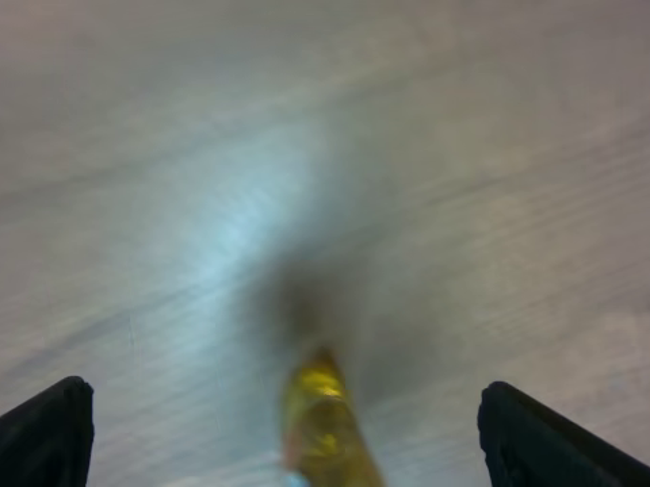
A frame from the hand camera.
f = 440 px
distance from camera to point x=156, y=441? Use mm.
I'd say 283mm.
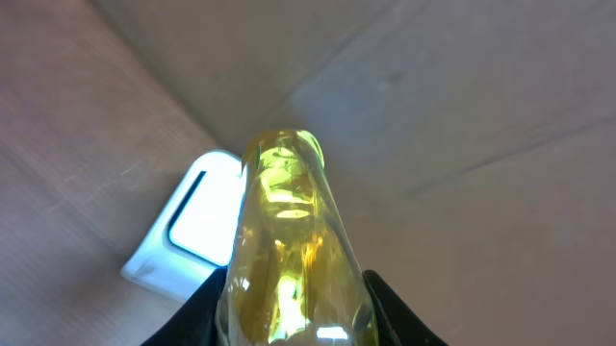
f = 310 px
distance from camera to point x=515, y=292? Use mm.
I'd say 299mm.
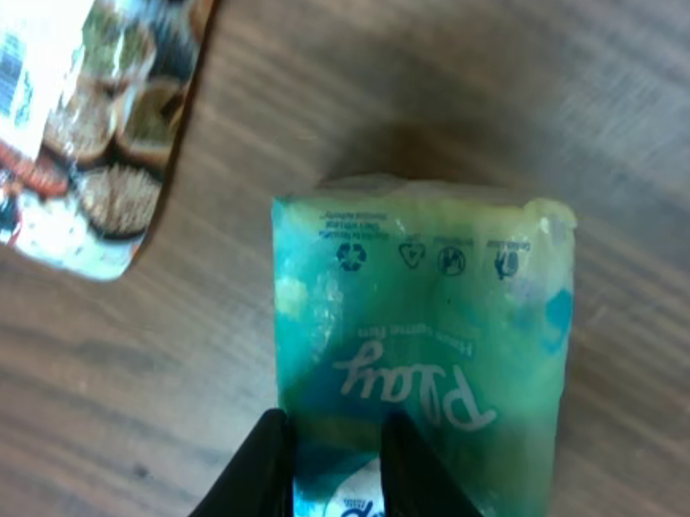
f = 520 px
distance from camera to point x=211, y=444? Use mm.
I'd say 134mm.
